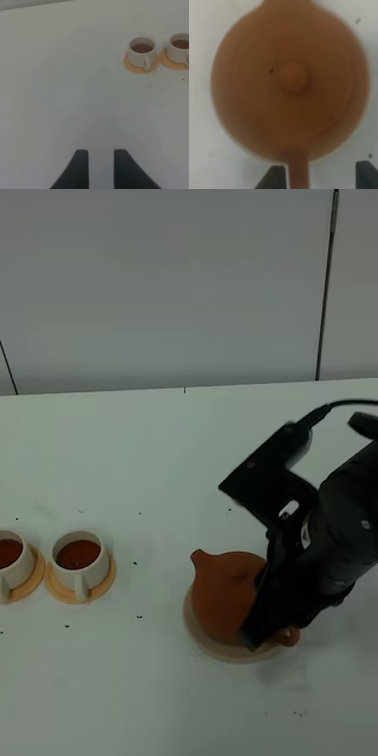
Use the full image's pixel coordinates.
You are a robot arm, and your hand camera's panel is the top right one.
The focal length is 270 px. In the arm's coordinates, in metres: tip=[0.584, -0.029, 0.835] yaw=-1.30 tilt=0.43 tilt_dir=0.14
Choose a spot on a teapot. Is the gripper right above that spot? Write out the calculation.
Teapot: pixel (290, 87)
Where the gripper would land: (303, 152)
Gap right in the image ≈ -0.008 m
Gap up in the image ≈ 0.045 m
Image right, in the arm's axes = (cos(yaw), sin(yaw)) = (cos(-1.30), sin(-1.30)) = (0.267, -0.964)
Image up, in the arm's axes = (-sin(yaw), cos(yaw)) = (0.964, 0.267)
Move = gap right * image right + gap up * image up = -0.008 * (0.267, -0.964) + 0.045 * (0.964, 0.267) = (0.041, 0.020) m
New position = tip + move = (0.584, -0.029) + (0.041, 0.020) = (0.625, -0.009) m
Distance to move = sqrt(0.041^2 + 0.020^2) = 0.046 m
Lined up (within 0.02 m)? 0.046 >= 0.02, so no
